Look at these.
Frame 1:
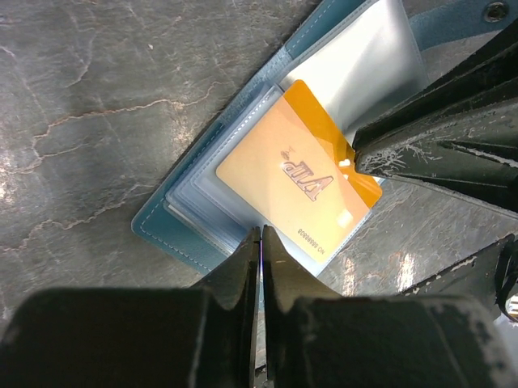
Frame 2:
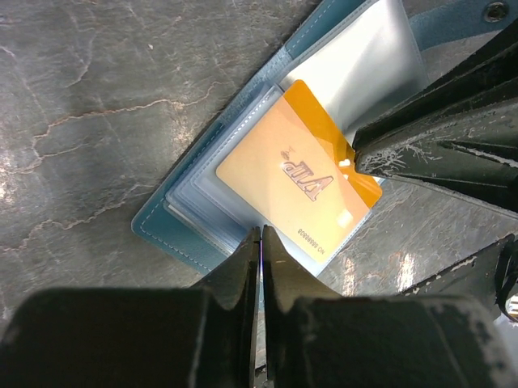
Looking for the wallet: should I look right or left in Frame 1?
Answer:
right
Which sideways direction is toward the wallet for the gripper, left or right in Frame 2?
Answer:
right
